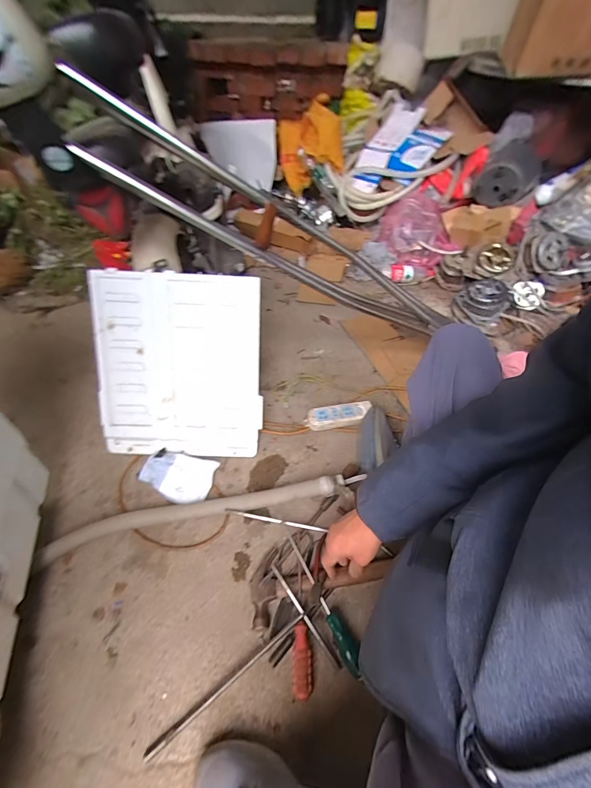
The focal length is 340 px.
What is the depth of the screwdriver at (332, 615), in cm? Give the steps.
Edge pixels: (315, 549), (360, 678)
Real span across the view ≈ 24.3 cm
Apparent span = sqrt((360 - 315)^2 + (678 - 549)^2) = 137 px
Depth = focal length * real span / apparent span = 340 * 24.3 / 137 = 60.3 cm
